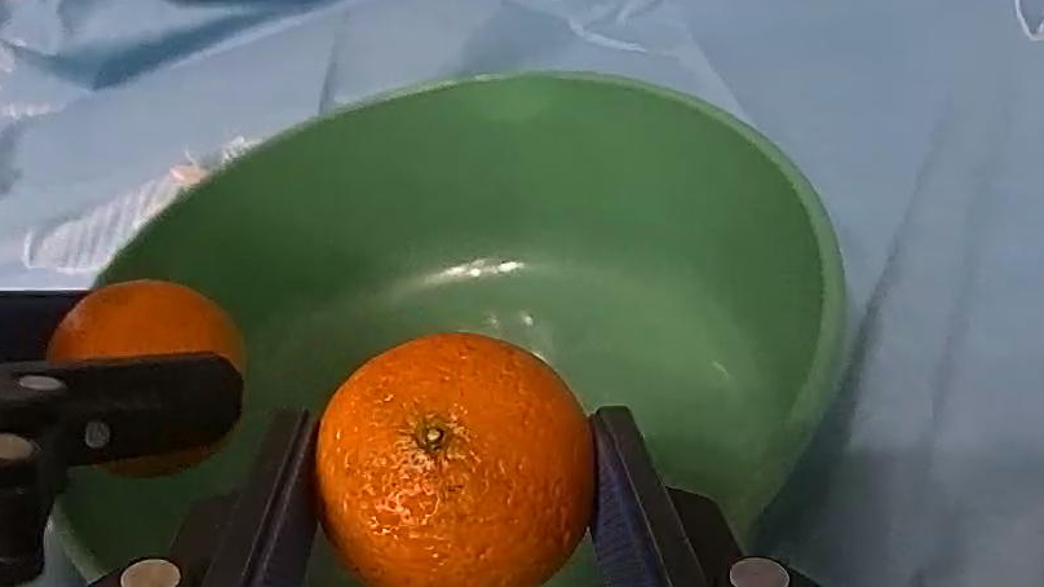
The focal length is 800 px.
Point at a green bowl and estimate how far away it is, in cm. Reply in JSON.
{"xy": [605, 225], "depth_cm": 26.7}
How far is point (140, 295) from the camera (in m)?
0.165
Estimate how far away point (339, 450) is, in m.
0.105
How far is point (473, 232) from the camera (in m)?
0.286
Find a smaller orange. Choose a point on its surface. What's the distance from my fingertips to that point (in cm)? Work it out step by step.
Where the fingertips would meet: at (461, 442), depth ≈ 12.9 cm
Smaller orange: at (455, 453), depth ≈ 10.0 cm
Ahead = object depth − fingertip depth = 10.0 − 12.9 = -2.9 cm
Right of the fingertips ≈ -0.1 cm
Down from the fingertips ≈ -0.7 cm
Straight-line distance = √(ahead² + right² + down²) = √((-2.9)² + (-0.1)² + (-0.7)²) = 3.0 cm
